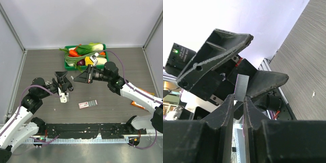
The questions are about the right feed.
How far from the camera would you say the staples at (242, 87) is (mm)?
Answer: roughly 151 mm
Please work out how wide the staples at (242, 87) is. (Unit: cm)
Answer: roughly 1.3 cm
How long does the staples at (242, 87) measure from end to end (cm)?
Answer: roughly 3.0 cm
